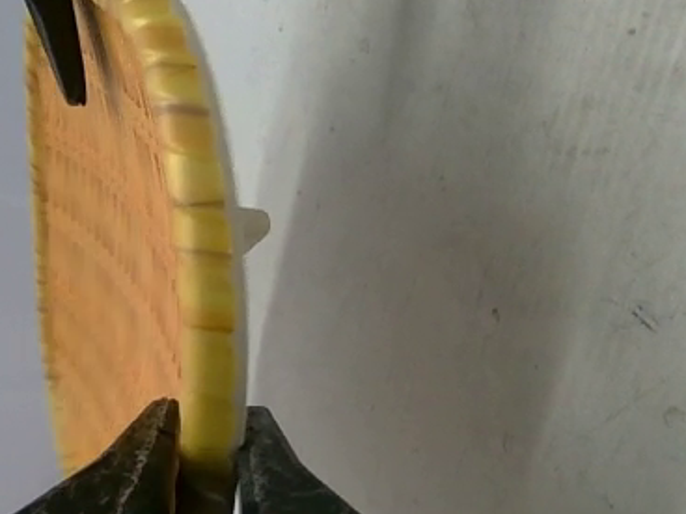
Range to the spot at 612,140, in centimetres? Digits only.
16
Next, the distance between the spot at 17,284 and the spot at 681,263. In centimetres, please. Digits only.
59
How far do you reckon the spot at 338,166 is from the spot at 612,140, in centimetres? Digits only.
13
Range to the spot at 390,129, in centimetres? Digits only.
25
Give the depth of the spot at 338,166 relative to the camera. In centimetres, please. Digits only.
28
